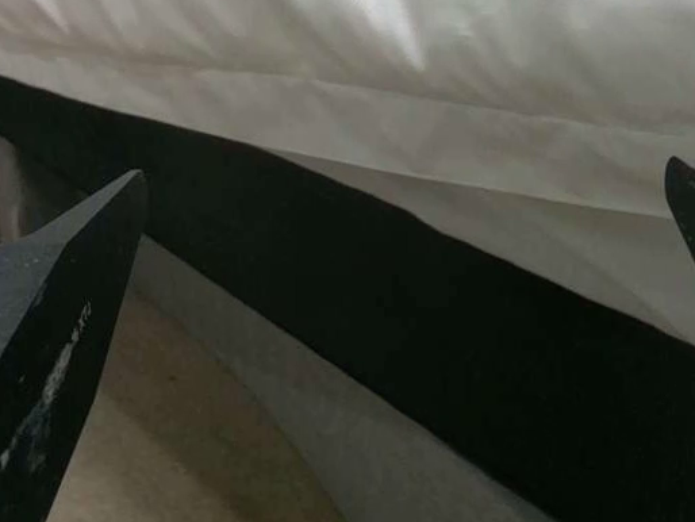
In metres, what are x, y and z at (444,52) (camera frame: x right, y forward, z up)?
(0.051, 0.343, 0.083)

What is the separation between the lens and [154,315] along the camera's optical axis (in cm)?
86.5

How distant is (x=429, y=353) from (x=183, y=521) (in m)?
0.30

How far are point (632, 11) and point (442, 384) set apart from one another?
0.25 meters

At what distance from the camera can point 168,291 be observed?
0.86m

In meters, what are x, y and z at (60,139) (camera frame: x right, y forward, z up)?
(-0.315, 0.715, 0.100)

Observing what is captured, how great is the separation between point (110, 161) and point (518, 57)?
474mm

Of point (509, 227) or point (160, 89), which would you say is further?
point (160, 89)

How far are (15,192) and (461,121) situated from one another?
72.2 cm

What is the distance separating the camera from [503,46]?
0.32 meters

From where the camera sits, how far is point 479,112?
0.34 metres

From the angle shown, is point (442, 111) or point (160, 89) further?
point (160, 89)

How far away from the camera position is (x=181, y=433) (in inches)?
28.65

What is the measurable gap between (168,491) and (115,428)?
104 mm

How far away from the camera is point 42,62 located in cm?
61.3

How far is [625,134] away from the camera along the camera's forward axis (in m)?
0.30

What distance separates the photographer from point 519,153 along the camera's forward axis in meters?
0.34

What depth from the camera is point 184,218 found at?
2.017ft

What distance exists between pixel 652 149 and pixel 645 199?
0.71 inches

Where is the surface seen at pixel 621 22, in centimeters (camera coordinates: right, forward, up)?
(12.1, 28.3, 7.9)
